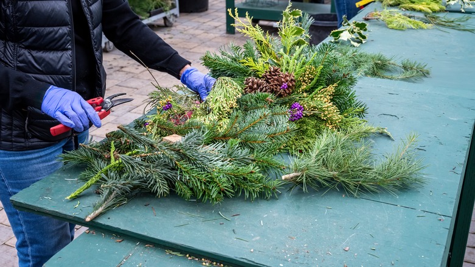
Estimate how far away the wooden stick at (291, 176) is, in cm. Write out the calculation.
Opposite edges: (281, 178), (301, 174)
Real size ~ 6.2 cm
Size in pixels = sqrt((301 - 281)**2 + (178 - 174)**2) = 20 px
Focal length ~ 460 px
Distance = focal length * real size / size in pixels = 460 * 6.2 / 20 = 142.6 cm
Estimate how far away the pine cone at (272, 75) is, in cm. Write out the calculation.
Opposite edges: (262, 74), (282, 74)
Real size ~ 7.9 cm
Size in pixels = 282 - 262 = 20 px
Distance = focal length * real size / size in pixels = 460 * 7.9 / 20 = 181.7 cm
